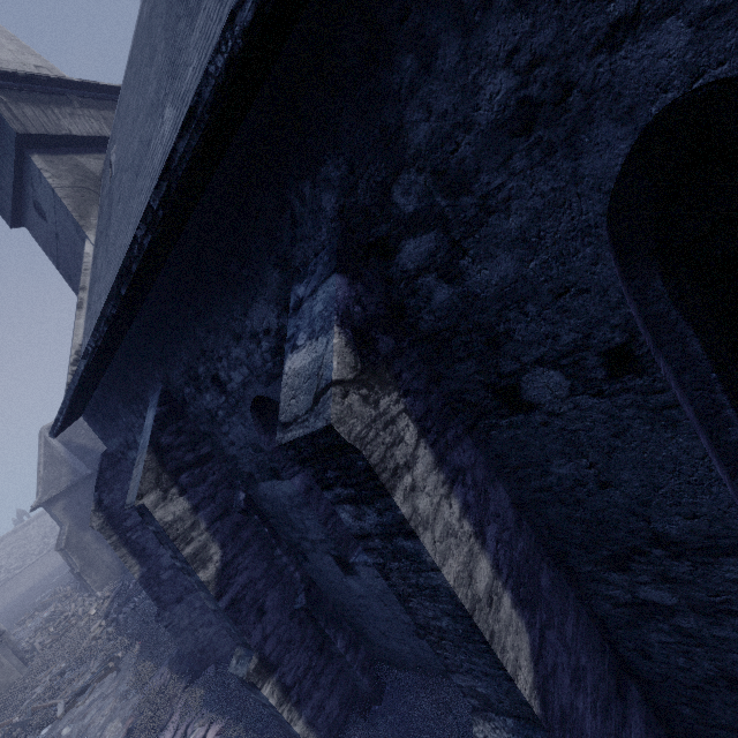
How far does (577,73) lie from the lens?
1796 mm

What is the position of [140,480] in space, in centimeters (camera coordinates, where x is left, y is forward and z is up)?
(317, 511, -154)

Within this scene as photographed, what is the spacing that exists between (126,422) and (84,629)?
1912 centimetres

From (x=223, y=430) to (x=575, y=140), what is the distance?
5192mm

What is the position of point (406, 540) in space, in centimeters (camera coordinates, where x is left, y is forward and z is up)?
(-25, 244, -113)

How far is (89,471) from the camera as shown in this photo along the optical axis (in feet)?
80.6

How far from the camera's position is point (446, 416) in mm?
3031

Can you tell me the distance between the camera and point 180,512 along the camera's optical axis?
529cm

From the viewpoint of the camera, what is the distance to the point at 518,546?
304cm

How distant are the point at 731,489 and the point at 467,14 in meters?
3.23

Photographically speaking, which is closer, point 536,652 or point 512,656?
point 512,656

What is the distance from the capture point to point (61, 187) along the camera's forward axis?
32.1 ft

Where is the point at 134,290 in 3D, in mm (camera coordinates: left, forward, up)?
(2661, 4184, 896)

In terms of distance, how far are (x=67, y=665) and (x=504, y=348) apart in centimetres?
2318

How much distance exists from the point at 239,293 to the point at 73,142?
35.5 ft

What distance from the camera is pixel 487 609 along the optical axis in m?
2.53

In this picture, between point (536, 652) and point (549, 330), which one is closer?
point (549, 330)

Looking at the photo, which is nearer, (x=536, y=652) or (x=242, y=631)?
(x=536, y=652)

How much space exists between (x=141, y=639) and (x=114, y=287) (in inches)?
588

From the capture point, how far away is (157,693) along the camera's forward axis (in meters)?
9.66

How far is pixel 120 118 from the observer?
8.41 metres

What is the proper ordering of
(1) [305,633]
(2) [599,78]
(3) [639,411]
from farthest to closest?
(1) [305,633], (3) [639,411], (2) [599,78]

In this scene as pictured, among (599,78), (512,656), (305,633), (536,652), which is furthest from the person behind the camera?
(305,633)
